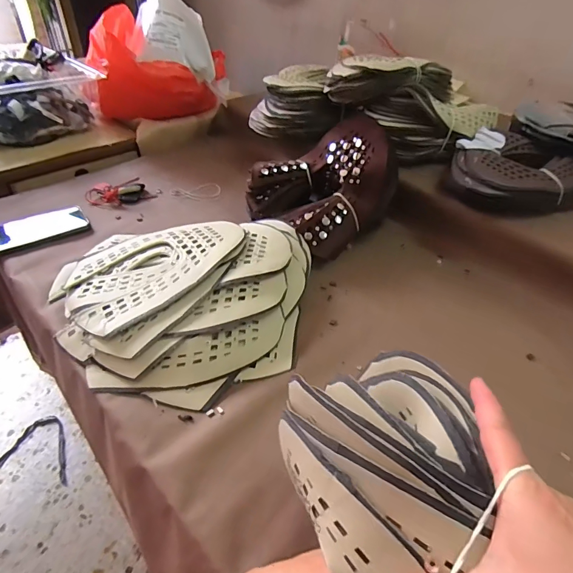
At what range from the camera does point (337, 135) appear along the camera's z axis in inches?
27.04

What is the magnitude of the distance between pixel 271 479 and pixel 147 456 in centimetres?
13.1

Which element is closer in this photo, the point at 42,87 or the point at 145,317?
the point at 145,317

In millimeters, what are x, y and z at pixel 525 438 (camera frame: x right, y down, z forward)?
(268, 171, 449)

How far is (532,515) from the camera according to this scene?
19.2 cm

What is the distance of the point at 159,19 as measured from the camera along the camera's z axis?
35.36 inches

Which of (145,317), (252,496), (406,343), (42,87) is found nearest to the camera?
(252,496)

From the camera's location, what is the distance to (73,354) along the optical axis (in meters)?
0.492

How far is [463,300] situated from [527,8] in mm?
781

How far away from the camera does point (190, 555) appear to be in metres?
0.362

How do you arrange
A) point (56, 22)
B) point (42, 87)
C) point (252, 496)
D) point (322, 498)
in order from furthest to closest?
point (56, 22), point (42, 87), point (252, 496), point (322, 498)

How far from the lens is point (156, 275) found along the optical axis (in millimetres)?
547

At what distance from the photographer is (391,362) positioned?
34.4 cm

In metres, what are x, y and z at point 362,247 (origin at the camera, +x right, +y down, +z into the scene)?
(0.132, -0.067, 0.690)

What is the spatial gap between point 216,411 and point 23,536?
0.860m

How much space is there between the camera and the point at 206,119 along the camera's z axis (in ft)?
3.265

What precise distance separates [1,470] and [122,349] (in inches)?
35.24

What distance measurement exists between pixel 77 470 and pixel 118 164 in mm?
796

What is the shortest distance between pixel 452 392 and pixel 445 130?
60.0 centimetres

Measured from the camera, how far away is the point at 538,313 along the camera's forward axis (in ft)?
1.908

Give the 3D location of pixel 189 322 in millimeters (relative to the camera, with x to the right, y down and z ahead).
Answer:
(-120, 45, 494)

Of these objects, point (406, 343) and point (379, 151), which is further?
point (379, 151)

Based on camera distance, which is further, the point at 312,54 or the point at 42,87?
the point at 312,54
